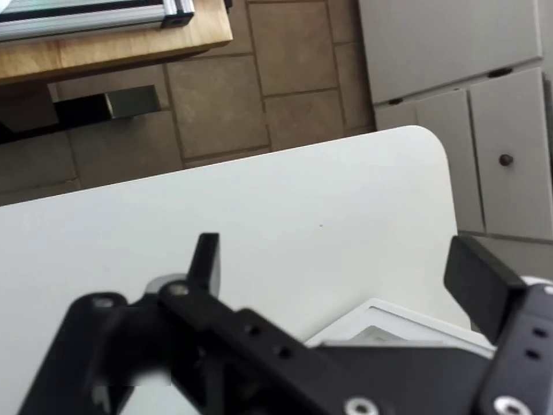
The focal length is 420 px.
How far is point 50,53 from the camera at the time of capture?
0.489 m

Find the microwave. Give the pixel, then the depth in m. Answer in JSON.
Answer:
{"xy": [371, 314], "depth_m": 0.643}

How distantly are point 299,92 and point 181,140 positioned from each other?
403 mm

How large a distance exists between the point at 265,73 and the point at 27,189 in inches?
28.71

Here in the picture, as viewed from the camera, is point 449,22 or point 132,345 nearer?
point 132,345

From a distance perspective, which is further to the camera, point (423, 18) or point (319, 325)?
point (423, 18)

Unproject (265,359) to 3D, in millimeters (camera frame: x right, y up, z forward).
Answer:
(-2, -30, 83)

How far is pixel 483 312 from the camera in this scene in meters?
0.141

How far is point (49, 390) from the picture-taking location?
78 millimetres

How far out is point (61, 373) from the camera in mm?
83

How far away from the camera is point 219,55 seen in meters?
1.208

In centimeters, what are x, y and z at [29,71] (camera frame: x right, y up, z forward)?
(-29.0, 16.0, 48.0)

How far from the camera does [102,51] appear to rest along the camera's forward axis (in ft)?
1.679

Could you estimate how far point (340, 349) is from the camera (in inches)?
3.97

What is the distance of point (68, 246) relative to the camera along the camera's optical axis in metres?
0.497

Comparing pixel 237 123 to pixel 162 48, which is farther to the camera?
pixel 237 123

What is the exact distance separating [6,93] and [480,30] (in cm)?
97.2

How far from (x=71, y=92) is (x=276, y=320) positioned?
81.9 cm
